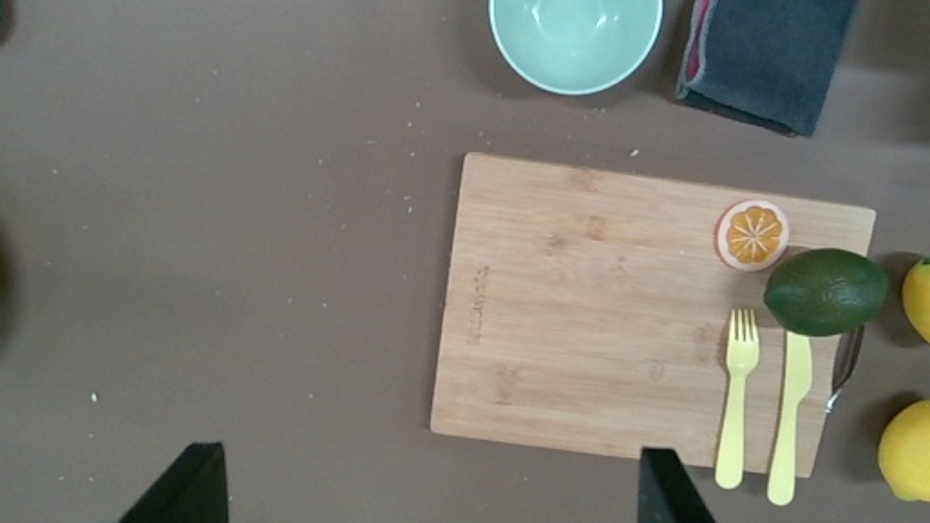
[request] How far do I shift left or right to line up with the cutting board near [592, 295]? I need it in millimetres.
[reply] Maybe 101 mm to the right.
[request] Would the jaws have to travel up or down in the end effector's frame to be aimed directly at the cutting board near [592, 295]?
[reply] The gripper should go down.
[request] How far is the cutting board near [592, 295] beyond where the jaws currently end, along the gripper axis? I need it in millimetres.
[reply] 397 mm forward.
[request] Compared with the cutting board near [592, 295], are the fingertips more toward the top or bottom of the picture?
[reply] The fingertips are nearer the bottom of the picture than the cutting board near [592, 295].
